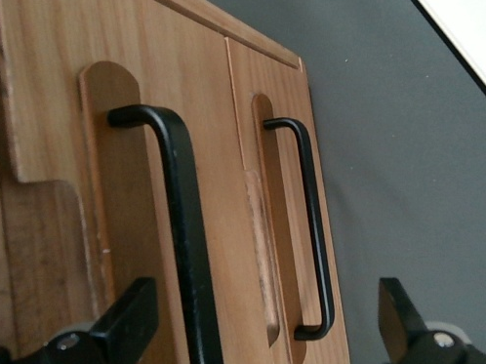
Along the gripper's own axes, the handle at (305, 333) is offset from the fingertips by two centimetres right, ten centimetres down and eleven centimetres forward.
